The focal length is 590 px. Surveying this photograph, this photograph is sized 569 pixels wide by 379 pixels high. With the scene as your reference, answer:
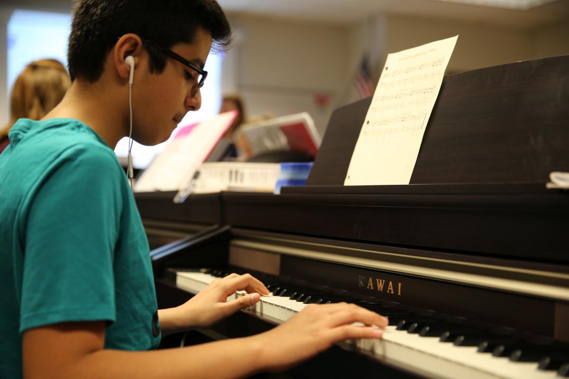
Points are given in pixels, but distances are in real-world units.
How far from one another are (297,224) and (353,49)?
267 inches

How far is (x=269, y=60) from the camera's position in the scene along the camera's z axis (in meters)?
7.95

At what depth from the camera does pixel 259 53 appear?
7.89 metres

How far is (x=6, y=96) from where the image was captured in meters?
6.94

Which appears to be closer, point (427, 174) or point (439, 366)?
point (439, 366)

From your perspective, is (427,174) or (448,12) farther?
(448,12)

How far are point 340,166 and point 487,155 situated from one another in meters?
0.52

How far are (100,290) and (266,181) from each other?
1544 mm

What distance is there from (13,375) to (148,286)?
10.0 inches

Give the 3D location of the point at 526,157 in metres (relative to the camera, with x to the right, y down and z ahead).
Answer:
(0.47, -0.06, 1.15)

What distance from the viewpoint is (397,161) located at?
1429 mm

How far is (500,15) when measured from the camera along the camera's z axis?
24.5 ft

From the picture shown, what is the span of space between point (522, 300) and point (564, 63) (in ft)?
1.62

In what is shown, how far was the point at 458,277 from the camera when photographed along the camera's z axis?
1110 millimetres

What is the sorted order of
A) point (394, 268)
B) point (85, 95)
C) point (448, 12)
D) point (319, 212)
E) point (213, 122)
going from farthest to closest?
point (448, 12) > point (213, 122) > point (319, 212) > point (394, 268) > point (85, 95)

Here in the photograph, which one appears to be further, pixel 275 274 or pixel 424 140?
pixel 275 274

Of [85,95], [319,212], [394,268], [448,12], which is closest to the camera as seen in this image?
[85,95]

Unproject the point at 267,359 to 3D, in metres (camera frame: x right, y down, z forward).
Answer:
(-0.03, 0.26, 0.89)

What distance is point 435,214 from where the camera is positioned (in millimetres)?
1164

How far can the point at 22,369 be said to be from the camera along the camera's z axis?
3.12 ft

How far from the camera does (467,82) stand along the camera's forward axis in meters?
1.36

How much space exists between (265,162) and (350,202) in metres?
1.64

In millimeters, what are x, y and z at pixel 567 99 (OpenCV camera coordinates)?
(546, -174, 1127)
